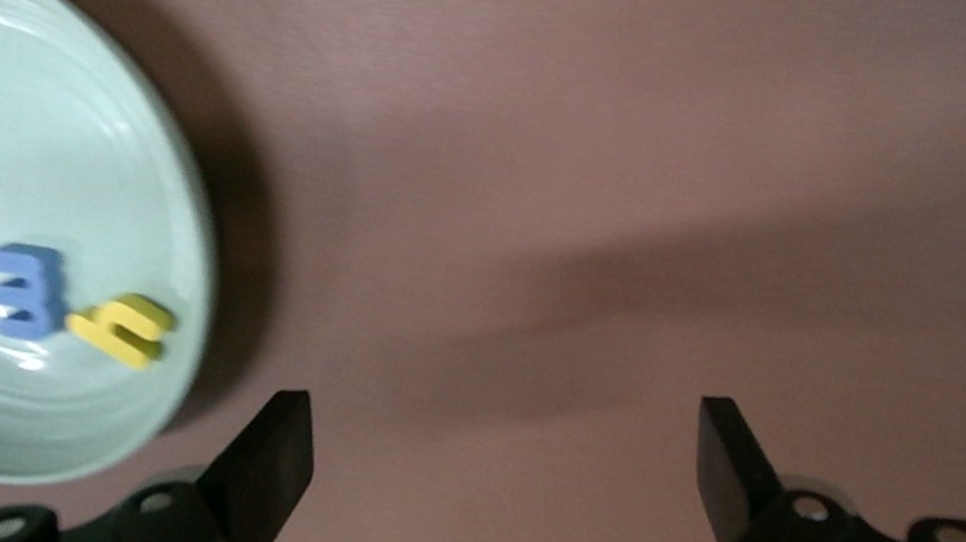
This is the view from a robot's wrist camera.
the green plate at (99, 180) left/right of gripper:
left
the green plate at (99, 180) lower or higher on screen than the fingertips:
higher
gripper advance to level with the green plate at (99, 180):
3.0 inches
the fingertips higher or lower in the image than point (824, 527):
higher
